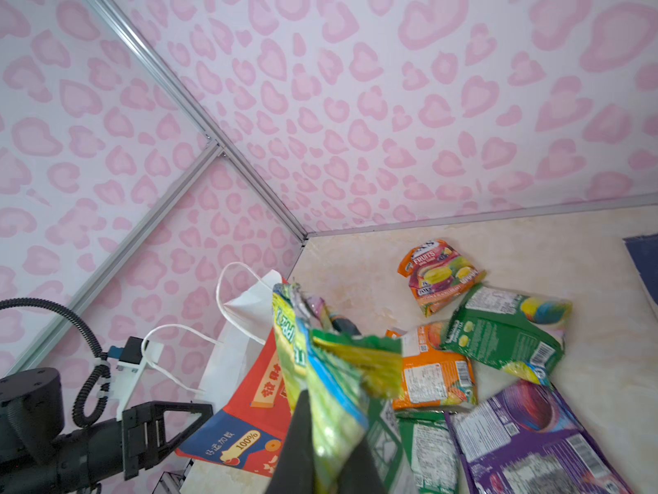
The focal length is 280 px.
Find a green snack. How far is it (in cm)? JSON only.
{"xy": [504, 328], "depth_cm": 41.4}
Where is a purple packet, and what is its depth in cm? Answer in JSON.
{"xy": [527, 450], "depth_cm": 32.9}
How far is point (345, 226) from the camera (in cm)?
88.6
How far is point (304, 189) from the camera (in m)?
0.84
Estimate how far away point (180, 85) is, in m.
0.72
